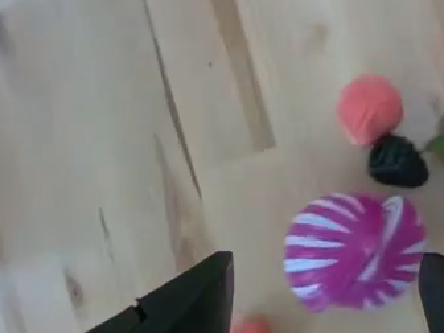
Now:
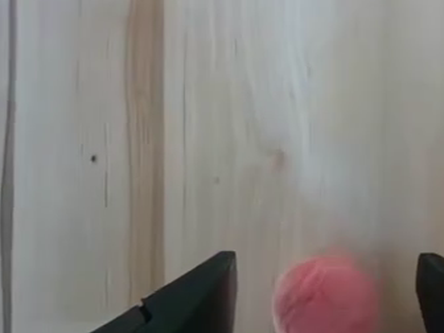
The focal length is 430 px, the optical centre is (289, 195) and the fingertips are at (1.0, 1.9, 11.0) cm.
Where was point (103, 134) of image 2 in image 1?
[211, 47]
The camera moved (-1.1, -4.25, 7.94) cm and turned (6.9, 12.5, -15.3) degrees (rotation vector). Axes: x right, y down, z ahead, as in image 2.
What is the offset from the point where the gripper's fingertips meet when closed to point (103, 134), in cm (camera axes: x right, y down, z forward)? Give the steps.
Same point in image 1: (211, 47)
Lens distortion: small
Without the rotation = (211, 47) rotated by (-6.9, -12.5, 15.3) degrees = (152, 68)
Parallax in y = 68 − 134 = -66 px
Pixels from centre = 68 − 195 = -127 px
Depth = (focal length × move down − pixels from centre × move ahead) / parallax = (430 × (-4.25) − (-127) × 7.94) / (-66) = (-1827.5 − (-1008.38)) / (-66) = -819.12 / (-66) = 12.4 cm
Right of the camera = (x − centre x) × depth / focal length = (103 − 289) × 12.4 / 430 = -5.4 cm
Down from the camera = (y − centre y) × depth / focal length = (134 − 195) × 12.4 / 430 = -1.8 cm
From the fingertips = (right, down, depth) − fingertips = (-5.4, -1.8, 12.4) − (1.0, 1.9, 11.0) = (-6.4, -3.7, 1.4) cm
Between the fingers? no
